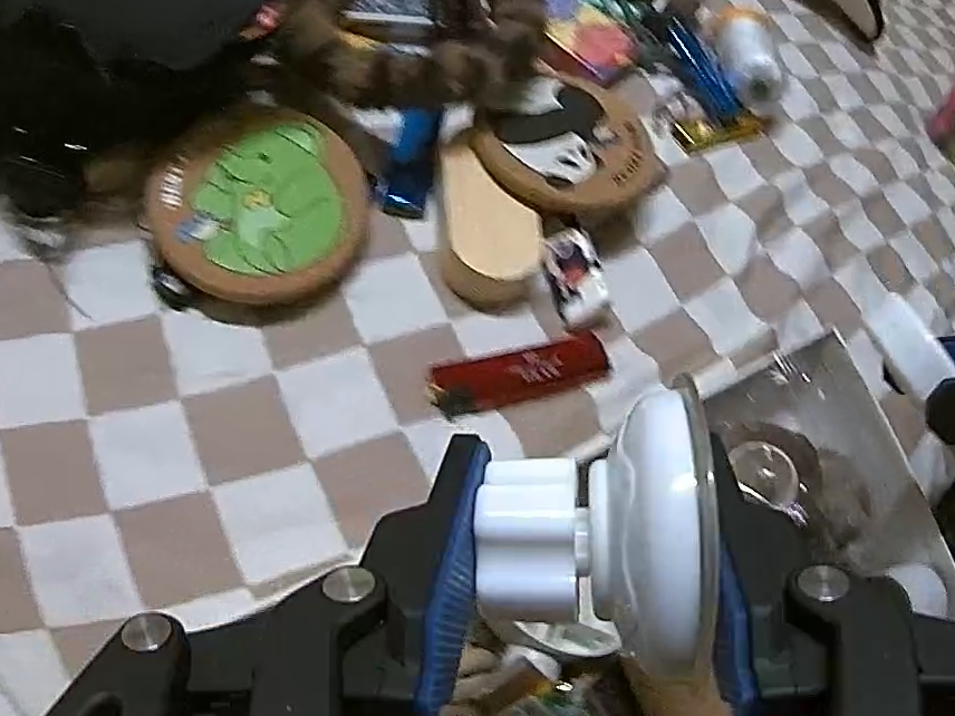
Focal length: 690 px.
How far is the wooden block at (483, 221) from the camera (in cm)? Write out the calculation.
Actual size ≈ 4.5 cm
Opposite edges: (442, 222), (539, 220)
Size in pixels = sqrt((539 - 442)^2 + (222 - 220)^2) = 97 px
Depth = focal length * actual size / size in pixels = 690 * 4.5 / 97 = 32.0 cm
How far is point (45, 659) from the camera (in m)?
0.149
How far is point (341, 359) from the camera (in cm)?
26.3
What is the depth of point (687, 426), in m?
0.098
